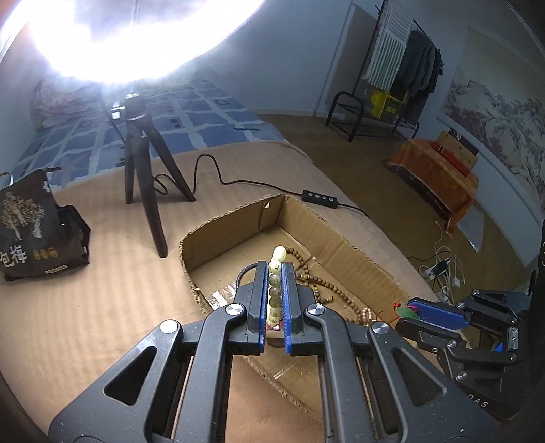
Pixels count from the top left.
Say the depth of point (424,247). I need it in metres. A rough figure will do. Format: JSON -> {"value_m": 0.89}
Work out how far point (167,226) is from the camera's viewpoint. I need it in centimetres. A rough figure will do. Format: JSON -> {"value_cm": 28}
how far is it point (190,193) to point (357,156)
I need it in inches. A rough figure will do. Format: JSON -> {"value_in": 56}
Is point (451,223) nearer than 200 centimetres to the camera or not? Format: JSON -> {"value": true}
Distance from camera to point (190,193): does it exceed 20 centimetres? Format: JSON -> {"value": true}
